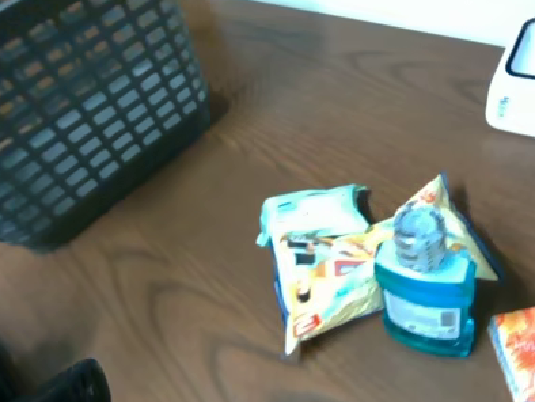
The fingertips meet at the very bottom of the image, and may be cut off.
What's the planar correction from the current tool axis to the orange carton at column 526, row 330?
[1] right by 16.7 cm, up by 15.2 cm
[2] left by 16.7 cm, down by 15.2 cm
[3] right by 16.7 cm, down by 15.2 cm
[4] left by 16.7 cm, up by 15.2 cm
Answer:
[3]
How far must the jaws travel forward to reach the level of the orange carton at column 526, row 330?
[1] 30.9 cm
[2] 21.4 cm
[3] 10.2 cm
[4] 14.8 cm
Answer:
[2]
